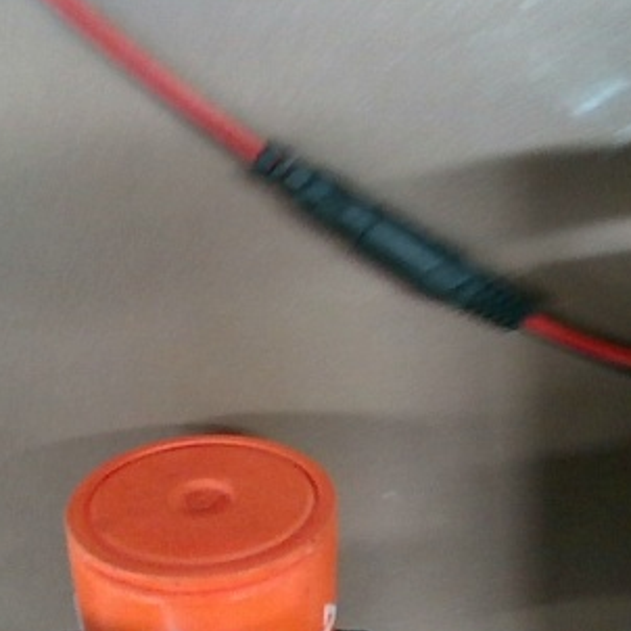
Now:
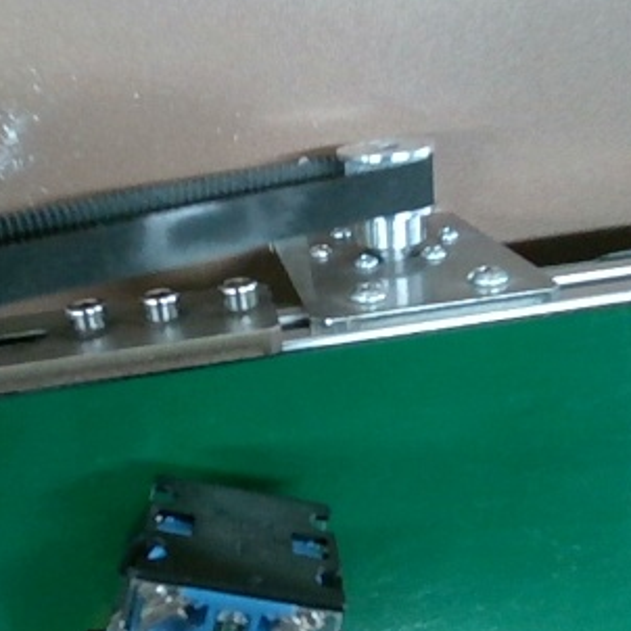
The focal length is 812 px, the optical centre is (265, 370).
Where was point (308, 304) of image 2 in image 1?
out of view
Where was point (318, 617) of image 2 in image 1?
moved
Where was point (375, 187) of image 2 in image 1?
out of view
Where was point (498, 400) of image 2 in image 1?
out of view
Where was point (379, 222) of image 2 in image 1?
out of view
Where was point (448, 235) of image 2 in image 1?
out of view
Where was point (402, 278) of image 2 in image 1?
out of view
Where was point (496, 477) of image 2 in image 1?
out of view
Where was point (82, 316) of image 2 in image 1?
out of view
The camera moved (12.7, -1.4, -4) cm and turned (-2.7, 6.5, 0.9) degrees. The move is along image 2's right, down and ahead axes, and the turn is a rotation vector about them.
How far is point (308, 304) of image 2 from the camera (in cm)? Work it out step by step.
Match in image 1: out of view, so can't triangulate
Estimated depth ≈ 16.2 cm
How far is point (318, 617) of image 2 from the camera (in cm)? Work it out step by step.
Match in image 1: it moved, so can't triangulate
Estimated depth ≈ 12.8 cm
